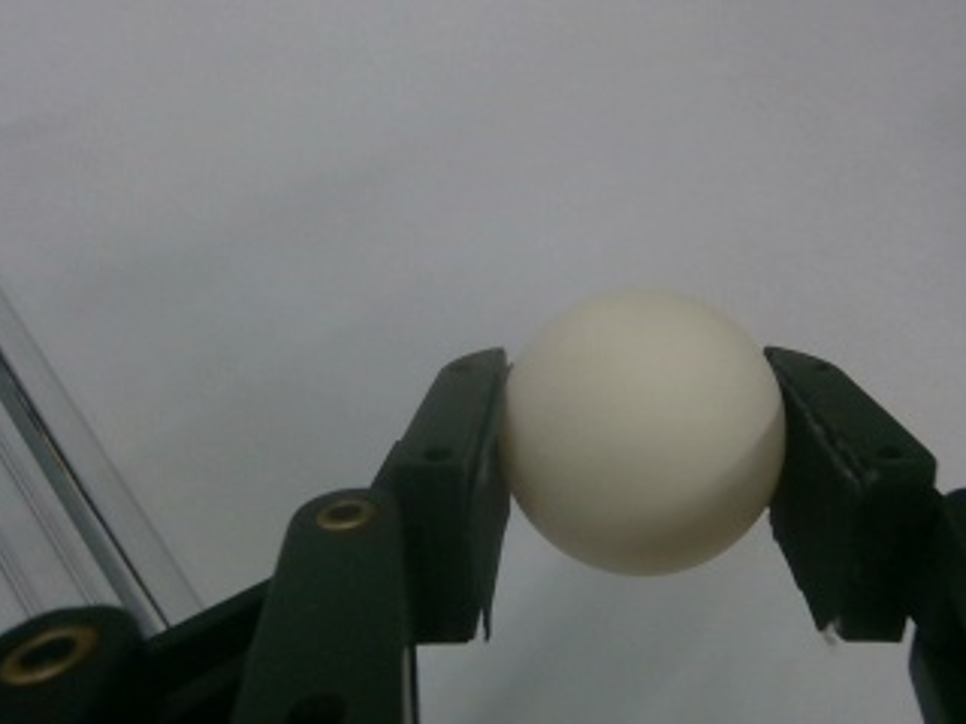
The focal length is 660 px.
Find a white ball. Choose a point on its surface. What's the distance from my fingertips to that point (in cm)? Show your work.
Where the fingertips would meet: at (626, 406), depth ≈ 11.4 cm
White ball: at (644, 405), depth ≈ 6.7 cm
Forward = object depth − fingertip depth = 6.7 − 11.4 = -4.7 cm
Right of the fingertips ≈ -0.2 cm
Down from the fingertips ≈ -0.3 cm
Total distance = √(forward² + right² + down²) = √((-4.7)² + (-0.2)² + (-0.3)²) = 4.7 cm
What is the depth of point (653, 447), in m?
0.067
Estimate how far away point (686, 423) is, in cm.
6.7
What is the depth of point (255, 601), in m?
0.066
